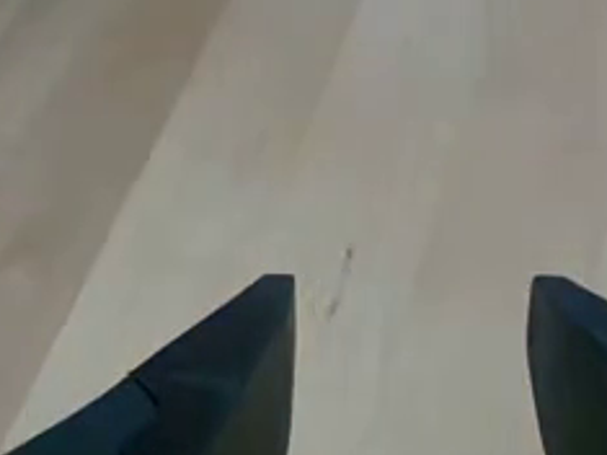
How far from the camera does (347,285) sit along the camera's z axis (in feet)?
0.755

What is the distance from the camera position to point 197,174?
25.6cm

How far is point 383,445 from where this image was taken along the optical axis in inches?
8.20

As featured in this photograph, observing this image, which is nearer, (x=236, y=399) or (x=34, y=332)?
(x=236, y=399)

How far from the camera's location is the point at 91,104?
277mm

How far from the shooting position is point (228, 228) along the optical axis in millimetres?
245

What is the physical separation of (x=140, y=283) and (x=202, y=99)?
0.065m

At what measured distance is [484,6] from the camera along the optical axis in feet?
0.883

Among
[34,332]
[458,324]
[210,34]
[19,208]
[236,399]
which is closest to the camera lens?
[236,399]

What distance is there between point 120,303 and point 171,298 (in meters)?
0.015

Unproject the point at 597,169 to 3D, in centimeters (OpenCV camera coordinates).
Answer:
(8.3, -1.7, 23.4)

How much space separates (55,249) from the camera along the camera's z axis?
0.252m

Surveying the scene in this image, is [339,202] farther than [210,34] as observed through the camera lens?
No

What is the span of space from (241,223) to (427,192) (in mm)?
55

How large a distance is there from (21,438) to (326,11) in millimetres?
162

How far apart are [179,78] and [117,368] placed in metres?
0.099

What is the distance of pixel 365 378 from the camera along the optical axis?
8.54 inches

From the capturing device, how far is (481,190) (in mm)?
237

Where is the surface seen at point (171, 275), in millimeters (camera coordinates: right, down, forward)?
(-38, 13, 241)

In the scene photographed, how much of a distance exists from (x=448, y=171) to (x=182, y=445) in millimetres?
184

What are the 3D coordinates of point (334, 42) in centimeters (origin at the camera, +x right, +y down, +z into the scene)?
(1.0, -6.1, 27.2)

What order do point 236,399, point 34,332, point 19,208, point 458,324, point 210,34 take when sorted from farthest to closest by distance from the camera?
1. point 210,34
2. point 19,208
3. point 34,332
4. point 458,324
5. point 236,399

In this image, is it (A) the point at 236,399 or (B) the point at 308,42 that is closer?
(A) the point at 236,399
